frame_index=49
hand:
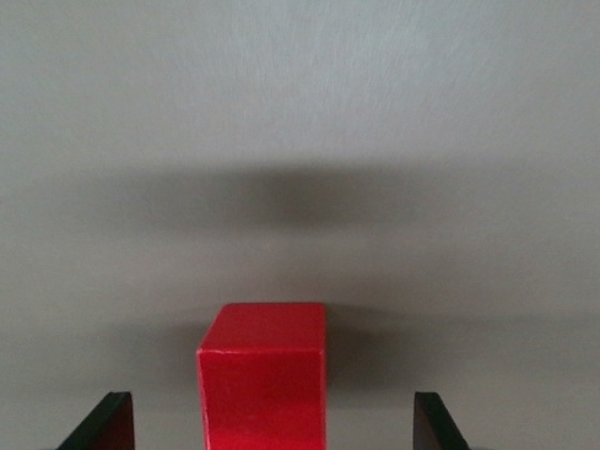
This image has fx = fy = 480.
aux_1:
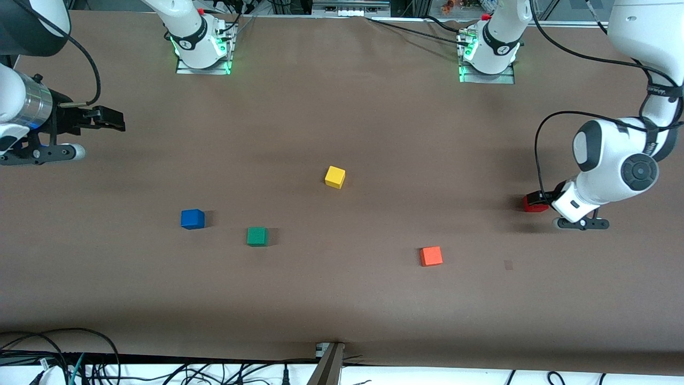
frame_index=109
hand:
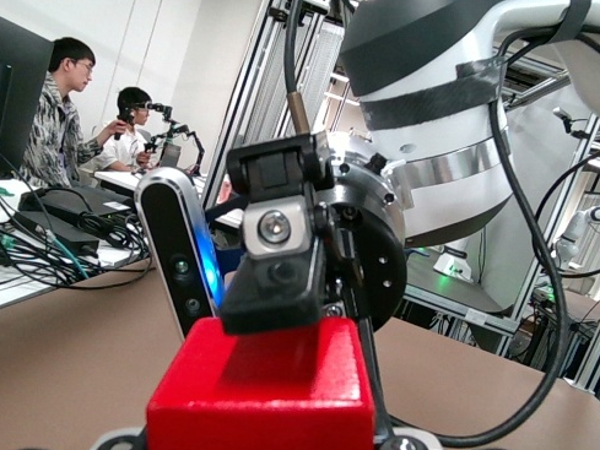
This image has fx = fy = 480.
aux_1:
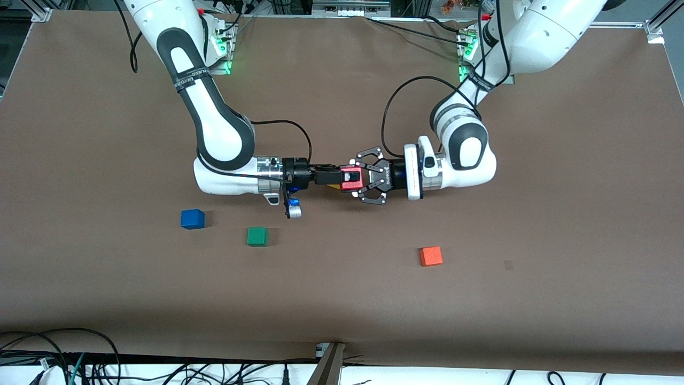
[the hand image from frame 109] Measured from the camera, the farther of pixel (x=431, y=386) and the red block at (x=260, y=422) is pixel (x=431, y=386).
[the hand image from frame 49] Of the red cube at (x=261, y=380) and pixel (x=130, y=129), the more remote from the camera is pixel (x=130, y=129).
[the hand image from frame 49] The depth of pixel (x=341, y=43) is 19.4 cm.
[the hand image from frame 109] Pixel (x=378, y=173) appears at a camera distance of 29.5 cm.
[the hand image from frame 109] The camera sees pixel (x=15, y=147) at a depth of 114.5 cm.
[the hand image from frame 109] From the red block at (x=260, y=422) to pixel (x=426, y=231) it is 29.4 cm.
